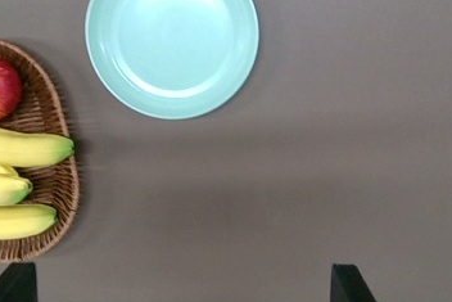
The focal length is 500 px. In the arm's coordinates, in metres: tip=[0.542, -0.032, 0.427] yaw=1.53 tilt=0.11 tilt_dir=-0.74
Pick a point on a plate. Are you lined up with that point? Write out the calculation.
Plate: pixel (171, 22)
Where the gripper would land: (232, 79)
Error right in the image ≈ -0.072 m
Error up in the image ≈ 0.065 m
Image right, in the arm's axes = (cos(yaw), sin(yaw)) = (cos(1.53), sin(1.53)) = (0.041, 0.999)
Image up, in the arm's axes = (-sin(yaw), cos(yaw)) = (-0.999, 0.041)
Move = error right × image right + error up × image up = -0.072 × (0.041, 0.999) + 0.065 × (-0.999, 0.041) = (-0.068, -0.069) m
New position = tip + move = (0.542, -0.032) + (-0.068, -0.069) = (0.474, -0.101) m
Distance to move = √((-0.068)² + (-0.069)²) = 0.097 m
Lined up (within 0.02 m)? 0.097 ≥ 0.02, so no
